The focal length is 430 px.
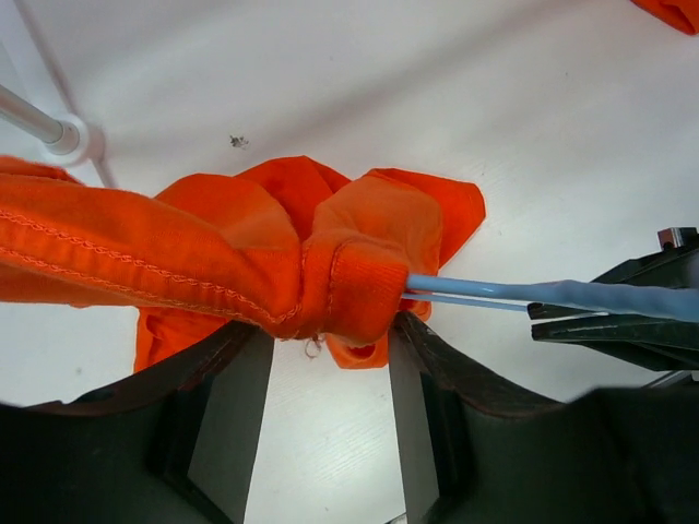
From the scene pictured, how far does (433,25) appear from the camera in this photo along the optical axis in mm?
477

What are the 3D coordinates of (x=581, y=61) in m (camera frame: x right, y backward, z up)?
(0.270, -0.481, 0.236)

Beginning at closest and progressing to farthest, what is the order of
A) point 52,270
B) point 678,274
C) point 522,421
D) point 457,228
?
point 522,421 → point 52,270 → point 678,274 → point 457,228

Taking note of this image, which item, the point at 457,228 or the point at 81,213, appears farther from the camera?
the point at 457,228

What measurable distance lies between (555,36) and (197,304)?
53.9 centimetres

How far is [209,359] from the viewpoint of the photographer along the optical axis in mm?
94

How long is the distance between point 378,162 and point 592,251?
258 millimetres

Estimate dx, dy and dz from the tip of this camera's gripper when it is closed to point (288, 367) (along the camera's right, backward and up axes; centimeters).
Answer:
(-5.4, -30.5, -8.8)

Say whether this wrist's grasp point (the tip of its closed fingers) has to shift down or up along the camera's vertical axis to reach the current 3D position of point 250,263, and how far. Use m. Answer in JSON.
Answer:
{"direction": "up", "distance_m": 0.018}

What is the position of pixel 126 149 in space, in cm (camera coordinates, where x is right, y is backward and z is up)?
(-23.8, -45.9, 13.0)

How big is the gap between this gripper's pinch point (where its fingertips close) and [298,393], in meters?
0.328

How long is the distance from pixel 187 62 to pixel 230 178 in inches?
5.74

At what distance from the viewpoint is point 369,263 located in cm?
11.5

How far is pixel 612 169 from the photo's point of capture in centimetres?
47.6

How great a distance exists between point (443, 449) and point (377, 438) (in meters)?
0.413

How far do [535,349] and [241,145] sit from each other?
390 mm

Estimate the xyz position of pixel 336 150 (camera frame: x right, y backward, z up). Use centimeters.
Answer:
(-0.9, -46.7, 13.0)

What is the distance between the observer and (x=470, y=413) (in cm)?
6.0

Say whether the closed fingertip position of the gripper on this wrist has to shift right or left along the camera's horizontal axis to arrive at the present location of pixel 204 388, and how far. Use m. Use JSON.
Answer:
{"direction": "left", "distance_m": 0.021}

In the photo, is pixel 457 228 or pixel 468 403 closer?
pixel 468 403

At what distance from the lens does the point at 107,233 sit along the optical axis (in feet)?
0.337

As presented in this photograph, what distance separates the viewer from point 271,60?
0.469m

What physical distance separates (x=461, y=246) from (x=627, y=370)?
0.231 meters

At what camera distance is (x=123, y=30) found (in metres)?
0.465

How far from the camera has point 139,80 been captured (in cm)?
46.3

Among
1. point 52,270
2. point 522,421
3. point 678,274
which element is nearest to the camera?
point 522,421

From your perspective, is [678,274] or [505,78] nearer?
[678,274]
